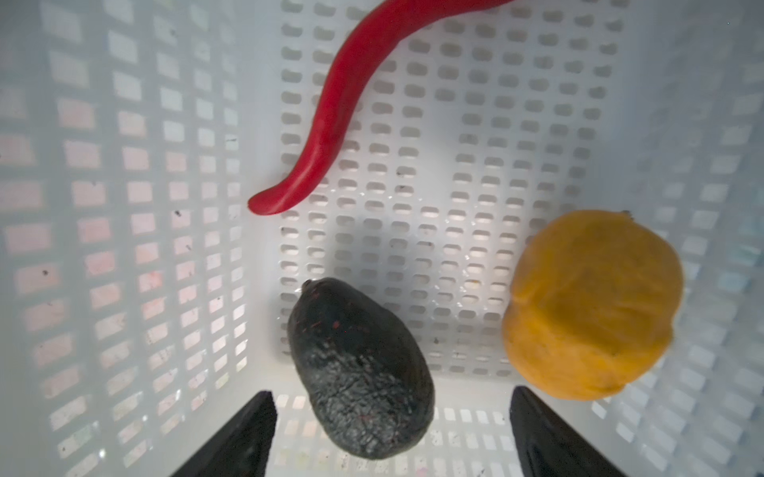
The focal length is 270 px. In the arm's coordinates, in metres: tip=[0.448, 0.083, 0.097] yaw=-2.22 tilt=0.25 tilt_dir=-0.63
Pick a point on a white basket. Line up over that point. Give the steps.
White basket: at (539, 108)
Spot straight below the gripper: (386, 355)
Gap right in the image ≈ 0.082 m
Gap up in the image ≈ 0.107 m
Image right, in the arm's axes = (cos(yaw), sin(yaw)) = (cos(-2.22), sin(-2.22)) = (-0.605, -0.797)
Image up, in the arm's axes = (-sin(yaw), cos(yaw)) = (0.797, -0.605)
Move = gap right × image right + gap up × image up = 0.082 × (-0.605, -0.797) + 0.107 × (0.797, -0.605) = (0.036, -0.130) m
Target = tip + move = (0.448, 0.083) + (0.036, -0.130) = (0.484, -0.047) m
Length of the move = √(0.036² + (-0.130)²) = 0.135 m
Lined up before moving (within 0.02 m)? 0.135 ≥ 0.02, so no
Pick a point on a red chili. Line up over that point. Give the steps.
Red chili: at (396, 18)
Spot straight below the gripper: (386, 355)
Gap right in the image ≈ 0.005 m
Gap up in the image ≈ 0.134 m
Image right, in the arm's axes = (cos(yaw), sin(yaw)) = (cos(-2.22), sin(-2.22)) = (-0.605, -0.797)
Image up, in the arm's axes = (-sin(yaw), cos(yaw)) = (0.797, -0.605)
Move = gap right × image right + gap up × image up = 0.005 × (-0.605, -0.797) + 0.134 × (0.797, -0.605) = (0.104, -0.085) m
Target = tip + move = (0.448, 0.083) + (0.104, -0.085) = (0.552, -0.002) m
Length of the move = √(0.104² + (-0.085)²) = 0.134 m
Lined up before moving (within 0.02 m)? 0.134 ≥ 0.02, so no
